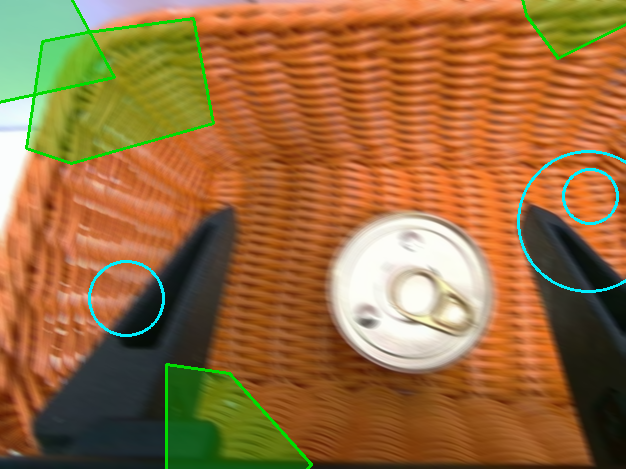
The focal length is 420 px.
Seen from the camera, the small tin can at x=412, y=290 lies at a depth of 7.3in.
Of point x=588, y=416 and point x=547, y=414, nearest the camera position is point x=588, y=416.
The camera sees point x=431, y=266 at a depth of 7.3in.
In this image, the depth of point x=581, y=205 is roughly 8.8in.
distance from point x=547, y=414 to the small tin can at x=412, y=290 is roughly 3.2in
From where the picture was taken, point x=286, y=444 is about 6.4in away.
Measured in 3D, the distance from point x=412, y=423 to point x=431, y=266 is 2.6in.
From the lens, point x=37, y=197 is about 7.0in away.
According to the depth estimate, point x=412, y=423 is 6.8in from the camera.
